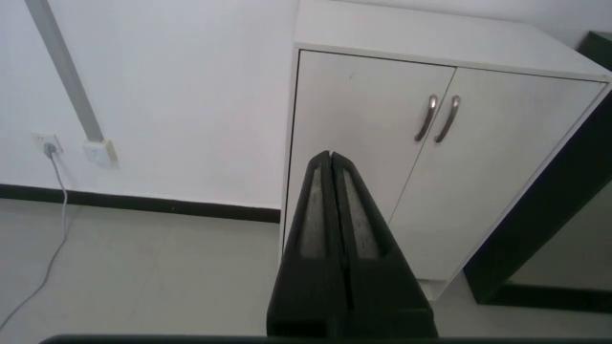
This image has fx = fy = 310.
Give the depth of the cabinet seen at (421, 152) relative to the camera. 67.5 cm
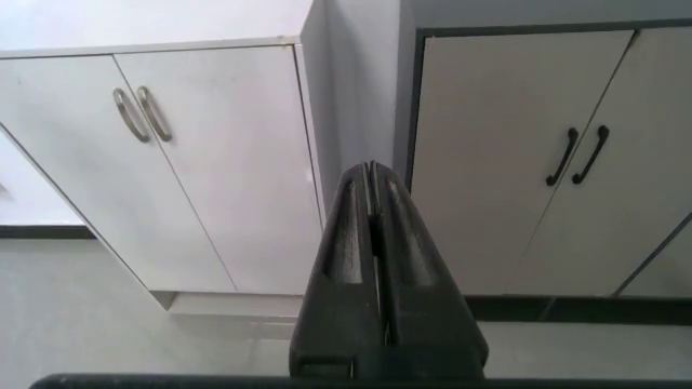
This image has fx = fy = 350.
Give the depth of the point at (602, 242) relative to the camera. 87.0 cm
